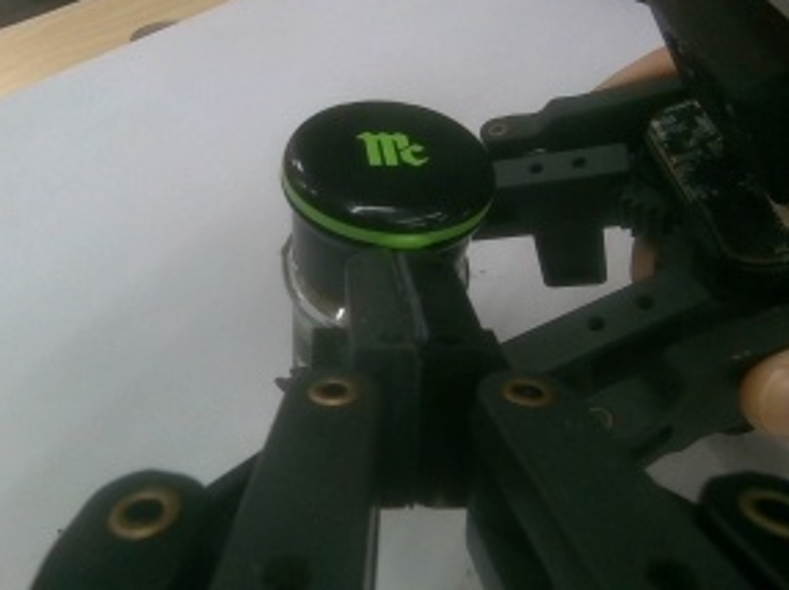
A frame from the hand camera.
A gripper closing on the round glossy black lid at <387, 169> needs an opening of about 3 centimeters.
